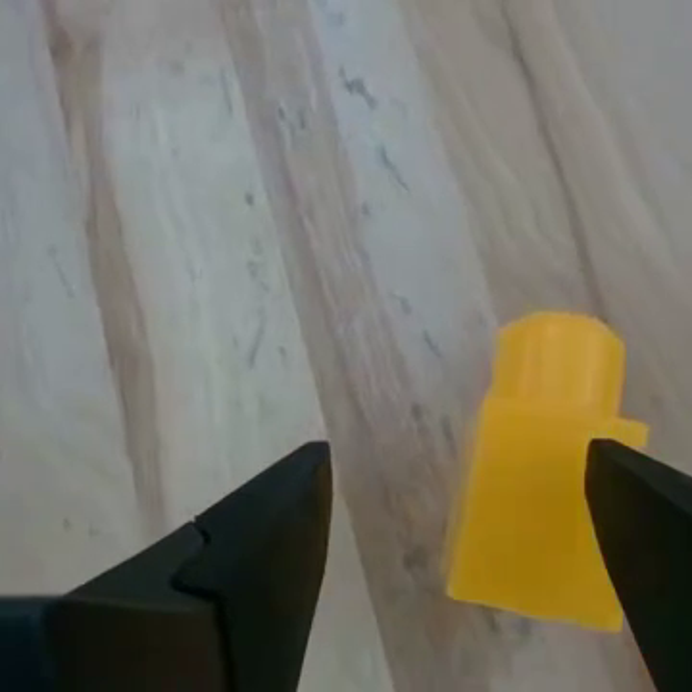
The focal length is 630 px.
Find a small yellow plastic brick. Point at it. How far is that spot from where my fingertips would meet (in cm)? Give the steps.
Where the fingertips would meet: pixel (455, 461), depth ≈ 11.0 cm
Small yellow plastic brick: pixel (527, 568), depth ≈ 11.5 cm
Ahead = object depth - fingertip depth = 11.5 - 11.0 = 0.5 cm
Right of the fingertips ≈ 1.4 cm
Down from the fingertips ≈ 2.1 cm
Straight-line distance = √(ahead² + right² + down²) = √(0.5² + 1.4² + 2.1²) = 2.6 cm
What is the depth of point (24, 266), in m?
0.157
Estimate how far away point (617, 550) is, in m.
0.092
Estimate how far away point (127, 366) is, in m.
0.152
